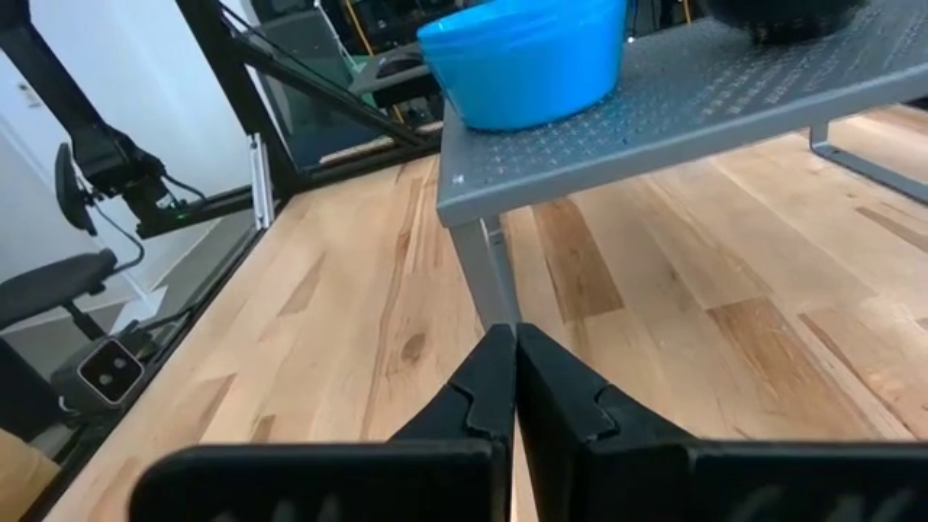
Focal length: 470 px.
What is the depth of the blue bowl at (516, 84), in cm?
24.9
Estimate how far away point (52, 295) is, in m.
1.25
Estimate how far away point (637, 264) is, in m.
0.36
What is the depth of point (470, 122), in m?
0.28
